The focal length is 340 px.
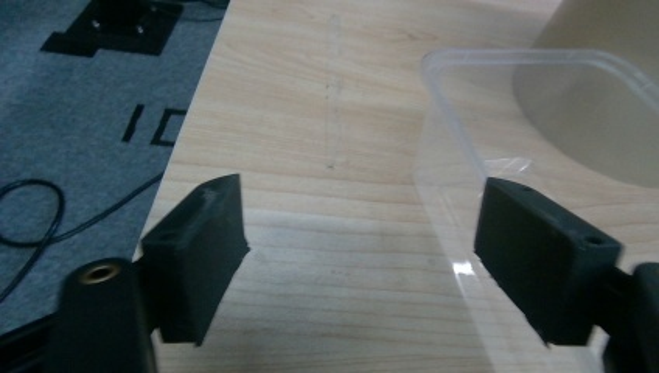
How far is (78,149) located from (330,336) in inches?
38.74

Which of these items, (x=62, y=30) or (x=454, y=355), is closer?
(x=454, y=355)

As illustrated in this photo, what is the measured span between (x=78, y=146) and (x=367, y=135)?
0.949 metres

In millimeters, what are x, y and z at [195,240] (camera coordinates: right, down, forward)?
(-27, 11, 69)

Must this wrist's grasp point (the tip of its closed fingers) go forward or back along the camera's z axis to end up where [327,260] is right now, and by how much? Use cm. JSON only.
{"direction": "forward", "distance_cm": 3.9}

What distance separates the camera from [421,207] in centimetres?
17.7

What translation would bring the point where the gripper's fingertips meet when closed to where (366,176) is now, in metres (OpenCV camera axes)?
(0.010, -0.012, 0.070)

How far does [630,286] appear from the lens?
6.5 centimetres

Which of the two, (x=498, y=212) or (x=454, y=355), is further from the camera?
(x=454, y=355)

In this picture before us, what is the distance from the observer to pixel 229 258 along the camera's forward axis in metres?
0.087

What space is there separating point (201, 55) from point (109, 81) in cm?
29.0

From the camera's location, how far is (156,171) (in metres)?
0.860

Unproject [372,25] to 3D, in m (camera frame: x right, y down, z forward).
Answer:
(0.035, -0.128, 0.267)

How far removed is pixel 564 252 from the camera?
0.069m

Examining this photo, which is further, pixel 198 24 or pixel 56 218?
pixel 198 24

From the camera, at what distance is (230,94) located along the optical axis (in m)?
0.202

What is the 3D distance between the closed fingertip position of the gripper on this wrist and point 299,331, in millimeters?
59

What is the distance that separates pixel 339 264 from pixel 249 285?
4.0cm

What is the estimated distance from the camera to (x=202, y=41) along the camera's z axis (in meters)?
1.164

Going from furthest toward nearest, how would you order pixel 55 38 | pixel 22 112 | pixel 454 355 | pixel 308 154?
pixel 55 38 > pixel 22 112 > pixel 308 154 > pixel 454 355

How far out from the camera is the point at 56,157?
33.12 inches

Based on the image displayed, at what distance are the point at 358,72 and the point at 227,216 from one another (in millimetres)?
177

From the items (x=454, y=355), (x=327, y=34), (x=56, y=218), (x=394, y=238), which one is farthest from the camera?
(x=56, y=218)

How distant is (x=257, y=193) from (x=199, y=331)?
0.098m

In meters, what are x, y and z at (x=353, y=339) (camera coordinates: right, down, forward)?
(0.010, 0.062, 0.135)

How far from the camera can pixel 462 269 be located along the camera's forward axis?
15.8 cm

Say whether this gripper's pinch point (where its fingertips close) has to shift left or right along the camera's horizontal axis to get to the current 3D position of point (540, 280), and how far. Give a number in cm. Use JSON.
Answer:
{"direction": "right", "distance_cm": 3.8}
